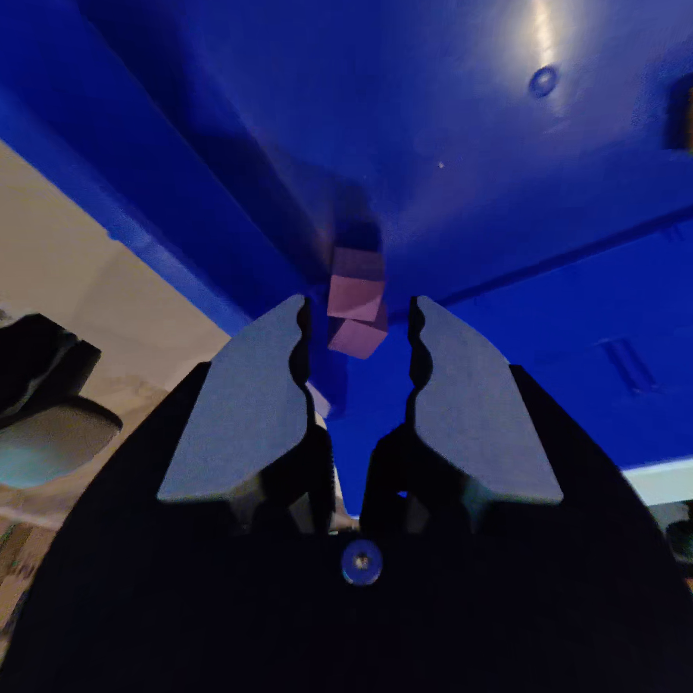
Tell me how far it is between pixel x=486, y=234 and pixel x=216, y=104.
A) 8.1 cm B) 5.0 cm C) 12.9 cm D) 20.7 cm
C
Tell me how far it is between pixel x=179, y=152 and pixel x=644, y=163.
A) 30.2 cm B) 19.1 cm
B
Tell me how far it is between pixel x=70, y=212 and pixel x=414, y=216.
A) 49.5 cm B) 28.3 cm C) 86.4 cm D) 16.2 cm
D
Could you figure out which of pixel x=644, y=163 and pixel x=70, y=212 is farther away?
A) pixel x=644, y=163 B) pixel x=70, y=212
B
